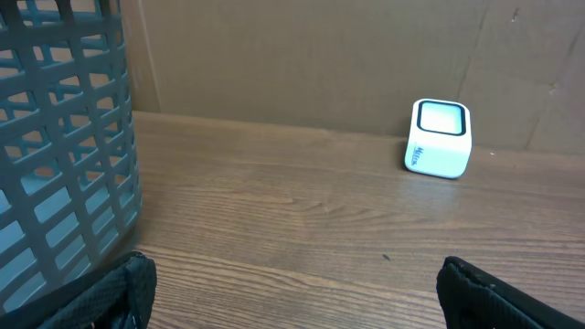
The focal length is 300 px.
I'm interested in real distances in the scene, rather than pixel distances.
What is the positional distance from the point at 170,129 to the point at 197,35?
202mm

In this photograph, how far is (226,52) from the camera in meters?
0.612

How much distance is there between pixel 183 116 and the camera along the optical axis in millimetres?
670

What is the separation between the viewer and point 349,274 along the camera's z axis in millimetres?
299

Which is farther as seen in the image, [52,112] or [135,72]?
[135,72]

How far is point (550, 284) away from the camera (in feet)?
0.964

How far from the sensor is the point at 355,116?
609 millimetres

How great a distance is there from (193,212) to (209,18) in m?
0.410

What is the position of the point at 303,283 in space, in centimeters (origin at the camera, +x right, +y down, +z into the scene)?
(1.0, 11.5, 28.8)

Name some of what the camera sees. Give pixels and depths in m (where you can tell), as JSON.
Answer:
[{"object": "brown cardboard wall", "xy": [302, 63], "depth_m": 0.583}, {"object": "white barcode scanner", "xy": [439, 138], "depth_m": 0.444}, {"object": "grey mesh basket", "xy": [59, 137]}]

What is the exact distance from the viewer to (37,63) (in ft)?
0.559

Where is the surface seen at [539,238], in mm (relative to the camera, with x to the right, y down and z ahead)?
(294, 87, 351)

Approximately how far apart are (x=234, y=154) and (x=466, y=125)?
0.378 m

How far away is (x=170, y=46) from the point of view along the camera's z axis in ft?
2.088

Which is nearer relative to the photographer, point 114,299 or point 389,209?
point 114,299

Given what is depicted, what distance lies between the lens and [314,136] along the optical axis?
1.939 feet

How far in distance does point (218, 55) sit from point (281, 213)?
40.2 cm

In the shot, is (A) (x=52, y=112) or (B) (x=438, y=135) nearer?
(A) (x=52, y=112)
